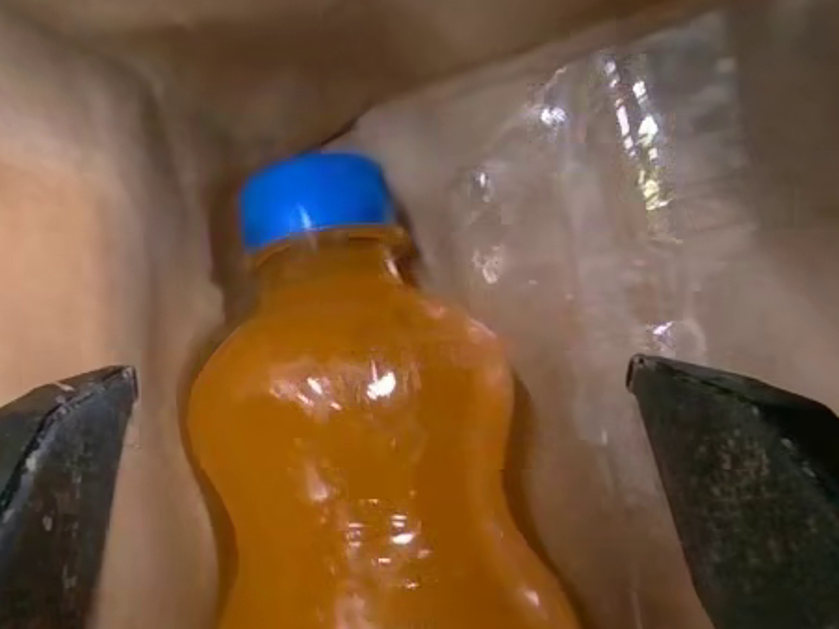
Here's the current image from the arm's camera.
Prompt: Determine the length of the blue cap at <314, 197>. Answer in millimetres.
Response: 27 millimetres.

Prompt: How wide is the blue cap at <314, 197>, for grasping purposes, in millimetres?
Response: Close to 15 millimetres.

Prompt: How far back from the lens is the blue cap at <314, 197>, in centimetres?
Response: Roughly 12.9 centimetres.

